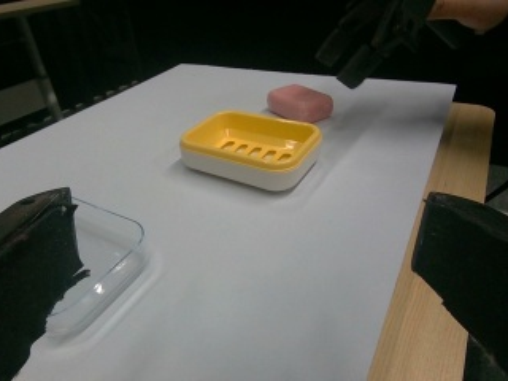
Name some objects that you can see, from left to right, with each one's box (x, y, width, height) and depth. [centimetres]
- clear glass container: [46, 198, 102, 140]; 28.9 cm
- yellow soap dish: [179, 111, 143, 79]; 37.3 cm
- pink soap bar: [267, 84, 66, 38]; 43.6 cm

